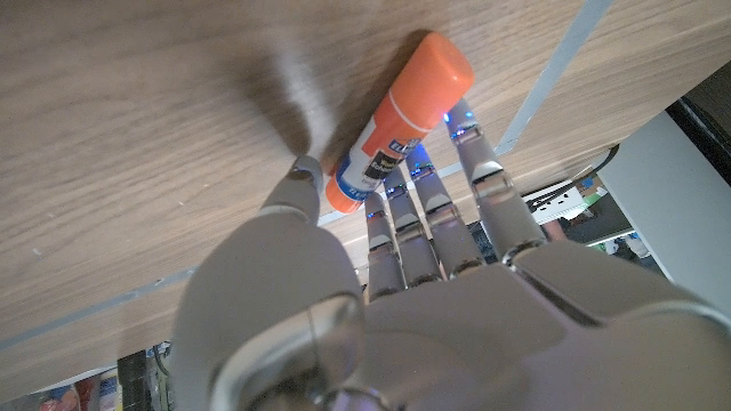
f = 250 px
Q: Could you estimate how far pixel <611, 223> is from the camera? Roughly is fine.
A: 60 inches
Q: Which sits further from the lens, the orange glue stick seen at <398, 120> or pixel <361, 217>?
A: pixel <361, 217>
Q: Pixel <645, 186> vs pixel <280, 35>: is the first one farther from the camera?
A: yes
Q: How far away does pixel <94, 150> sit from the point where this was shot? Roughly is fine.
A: 4 inches
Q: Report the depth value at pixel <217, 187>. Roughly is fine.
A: 6 inches
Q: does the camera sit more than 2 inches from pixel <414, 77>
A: yes
